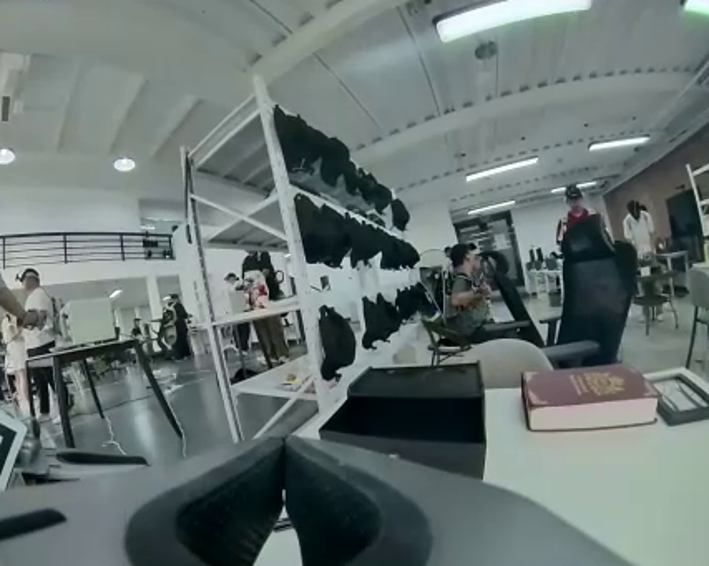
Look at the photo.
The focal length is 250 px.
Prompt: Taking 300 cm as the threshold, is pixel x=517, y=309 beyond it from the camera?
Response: No

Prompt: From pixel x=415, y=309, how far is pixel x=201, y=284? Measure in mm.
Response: Roughly 1645 mm.

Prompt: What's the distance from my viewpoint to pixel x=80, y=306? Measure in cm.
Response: Around 83.9 cm.

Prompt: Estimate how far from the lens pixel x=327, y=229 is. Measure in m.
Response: 0.885 m, roughly.

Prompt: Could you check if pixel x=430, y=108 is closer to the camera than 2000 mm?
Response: No

